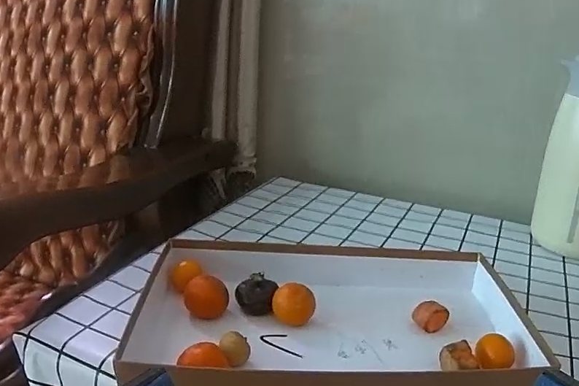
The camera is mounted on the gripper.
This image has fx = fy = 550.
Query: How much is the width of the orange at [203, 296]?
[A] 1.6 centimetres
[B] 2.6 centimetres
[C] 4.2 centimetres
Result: C
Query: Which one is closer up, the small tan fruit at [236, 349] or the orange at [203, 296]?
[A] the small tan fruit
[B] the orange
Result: A
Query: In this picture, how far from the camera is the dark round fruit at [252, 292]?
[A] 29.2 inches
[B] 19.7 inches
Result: B
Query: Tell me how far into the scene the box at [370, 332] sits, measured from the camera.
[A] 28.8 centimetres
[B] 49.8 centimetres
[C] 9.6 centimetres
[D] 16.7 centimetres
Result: B
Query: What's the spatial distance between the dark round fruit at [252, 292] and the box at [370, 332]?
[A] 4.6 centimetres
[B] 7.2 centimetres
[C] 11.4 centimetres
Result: C
